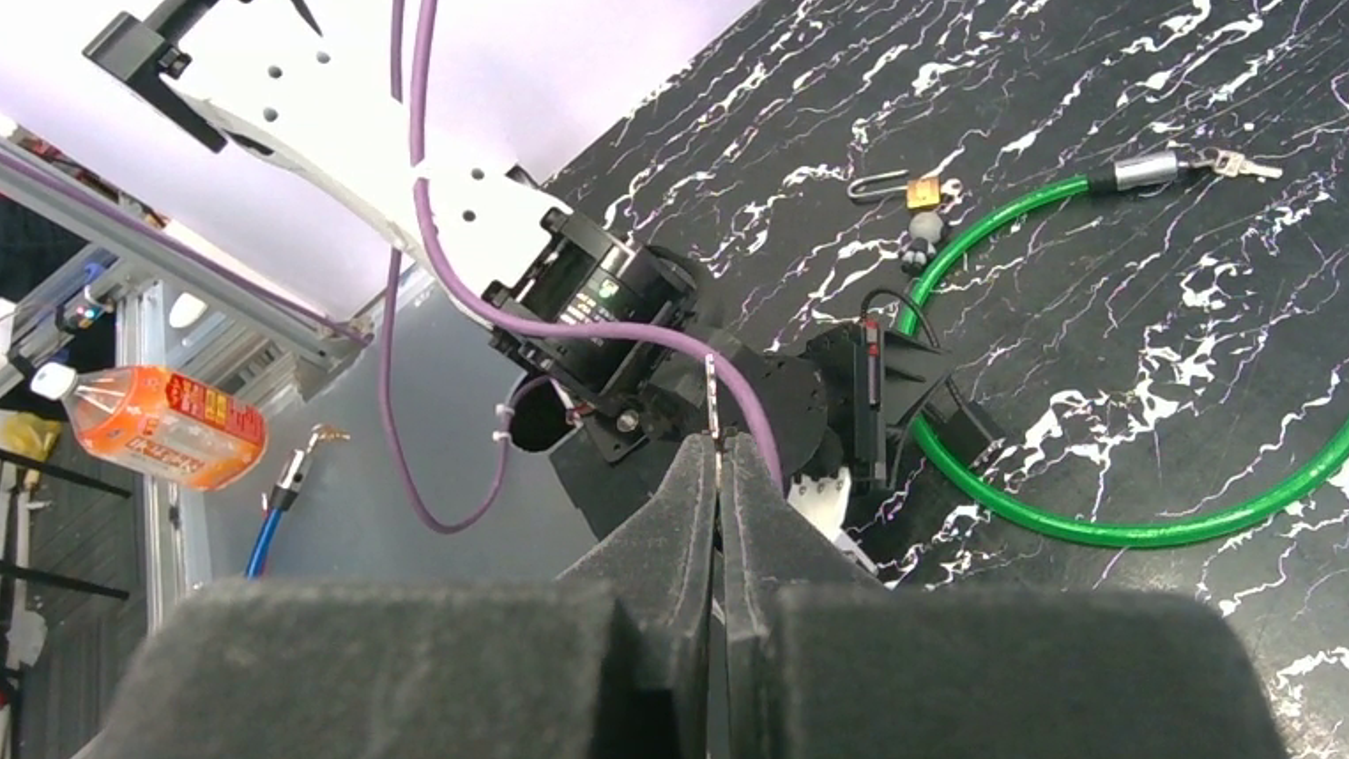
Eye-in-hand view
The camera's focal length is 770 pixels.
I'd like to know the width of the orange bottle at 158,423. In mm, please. 104 mm
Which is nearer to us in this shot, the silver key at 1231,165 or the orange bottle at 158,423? The silver key
